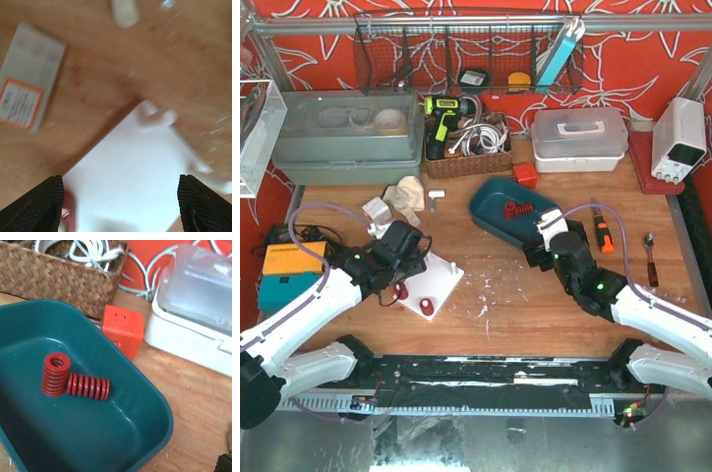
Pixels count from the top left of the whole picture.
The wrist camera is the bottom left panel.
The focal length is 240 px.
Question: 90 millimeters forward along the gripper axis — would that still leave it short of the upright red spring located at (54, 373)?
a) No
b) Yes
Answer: b

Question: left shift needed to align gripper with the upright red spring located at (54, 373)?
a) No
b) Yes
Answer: b

